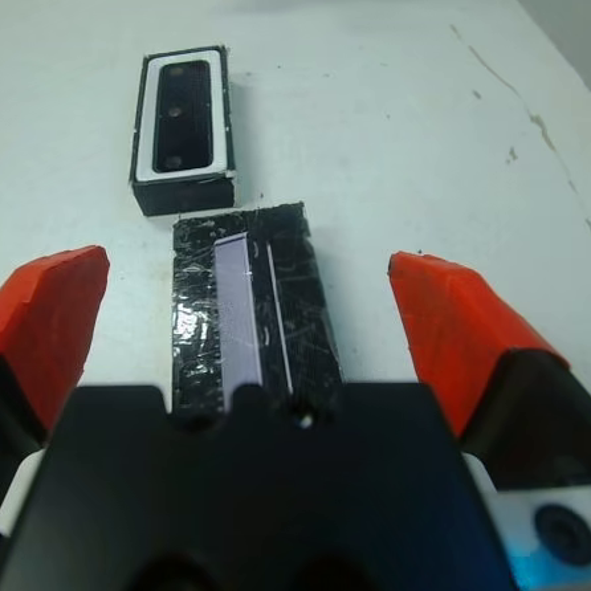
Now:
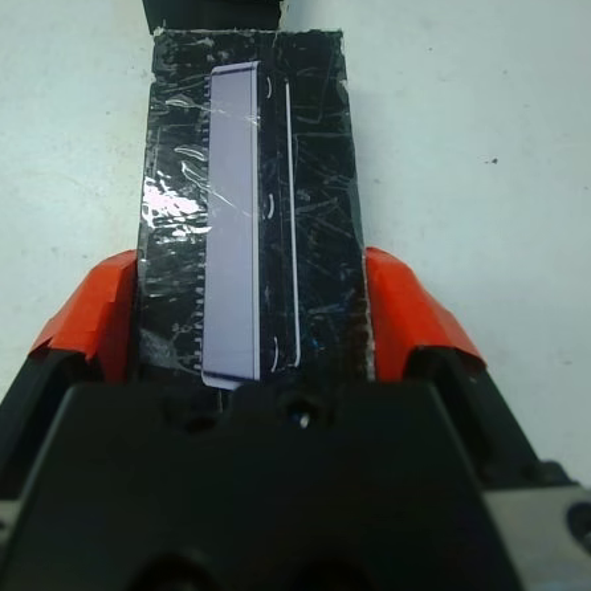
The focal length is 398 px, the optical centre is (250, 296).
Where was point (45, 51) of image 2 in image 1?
[70, 243]
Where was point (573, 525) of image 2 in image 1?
on the gripper
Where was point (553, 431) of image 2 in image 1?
hidden
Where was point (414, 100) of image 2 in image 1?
[347, 219]
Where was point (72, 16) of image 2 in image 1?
[86, 214]
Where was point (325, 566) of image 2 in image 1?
on the gripper
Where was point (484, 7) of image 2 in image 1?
[385, 139]
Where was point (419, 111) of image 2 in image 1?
[353, 226]
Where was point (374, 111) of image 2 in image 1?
[319, 234]
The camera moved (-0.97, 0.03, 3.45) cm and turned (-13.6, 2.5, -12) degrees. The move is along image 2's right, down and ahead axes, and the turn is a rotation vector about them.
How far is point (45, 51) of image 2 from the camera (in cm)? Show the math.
Same point in image 1: (70, 243)
Lens distortion: small
Without the rotation = (70, 243) rotated by (13.6, -2.5, 12) degrees = (61, 97)
Disparity in y = 97 − 51 = 46 px
Pixels from centre = 97 − 296 = -199 px
Depth = (focal length × move down − pixels from centre × move ahead) ÷ disparity = (398 × 0.03 − (-199) × 3.45) ÷ 46 = (11.94 − (-686.55)) ÷ 46 = 698.49 ÷ 46 = 15.2 cm
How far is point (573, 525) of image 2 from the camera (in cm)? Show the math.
Same point in image 1: it moves with the camera, so can't triangulate
Depth by eye ≈ 4.7 cm
